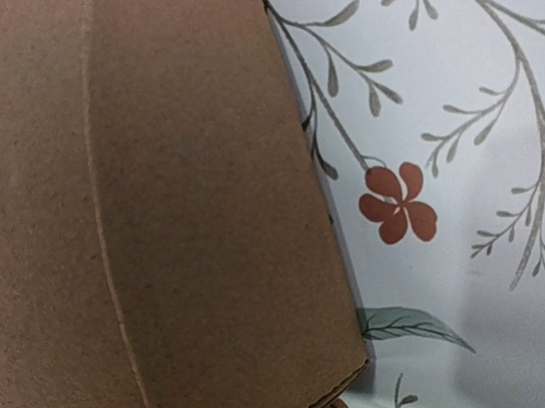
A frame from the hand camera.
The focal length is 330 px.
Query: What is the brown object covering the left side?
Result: Something that looks like cardboard
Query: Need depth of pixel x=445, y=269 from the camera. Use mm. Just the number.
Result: 60
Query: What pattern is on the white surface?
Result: Flowers, leaves and stems
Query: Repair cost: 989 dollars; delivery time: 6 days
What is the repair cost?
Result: The repair cost is 989 dollars.
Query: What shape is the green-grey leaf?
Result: The leaf is long and narrow, tapering to a point.
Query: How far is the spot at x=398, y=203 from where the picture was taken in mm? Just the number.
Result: 66
